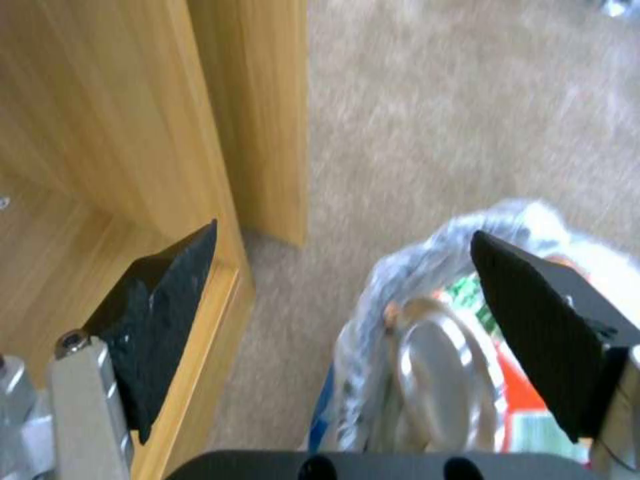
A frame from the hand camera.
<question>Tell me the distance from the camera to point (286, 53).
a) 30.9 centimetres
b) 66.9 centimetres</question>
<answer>a</answer>
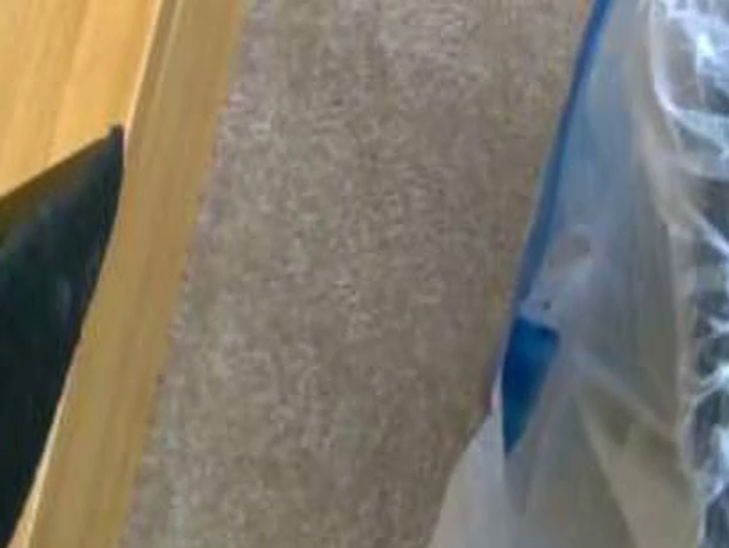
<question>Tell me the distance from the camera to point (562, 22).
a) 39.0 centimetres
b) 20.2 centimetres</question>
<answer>a</answer>
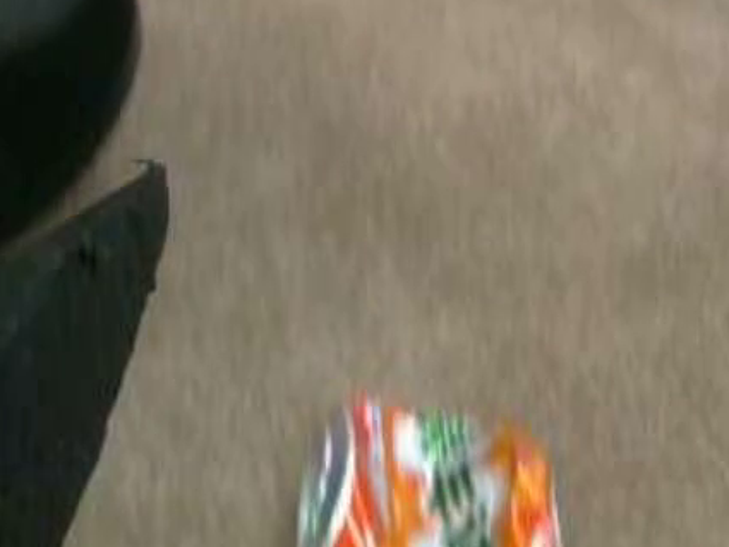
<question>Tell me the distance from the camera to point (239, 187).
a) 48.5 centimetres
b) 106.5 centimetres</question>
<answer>a</answer>
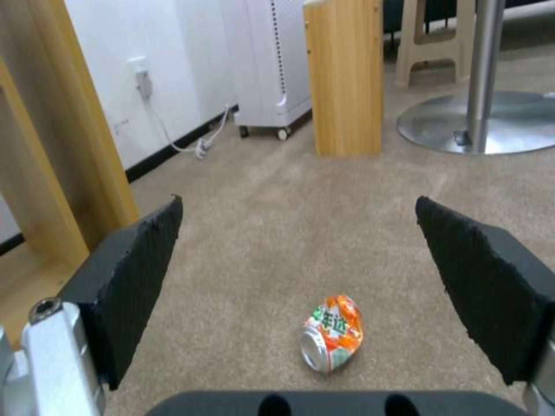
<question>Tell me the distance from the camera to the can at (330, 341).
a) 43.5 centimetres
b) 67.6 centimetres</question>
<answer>a</answer>
